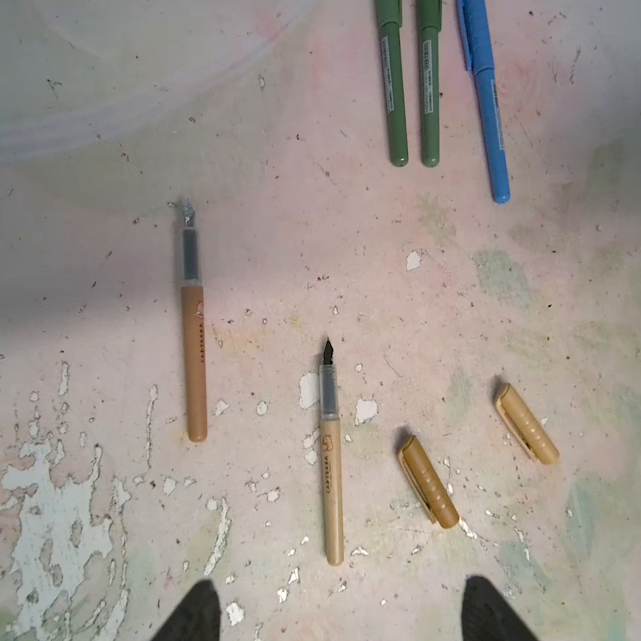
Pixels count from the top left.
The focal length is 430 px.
What's the remaining forward stroke to the blue pen located at (473, 13)?
28.4 cm.
Which way, and how far, should the hand shift sideways to be centered on the tan pen located at (192, 284)?
7.8 cm to the left.
Using the camera on my hand, how far up or down is the blue pen located at (473, 13) from where I point?
14.2 cm up.
how far is the hand from the stubby tan plastic cap located at (520, 421) at the finger tips
22.5 cm.
how much to nudge the hand left or right for the blue pen located at (473, 13)
9.3 cm to the right.
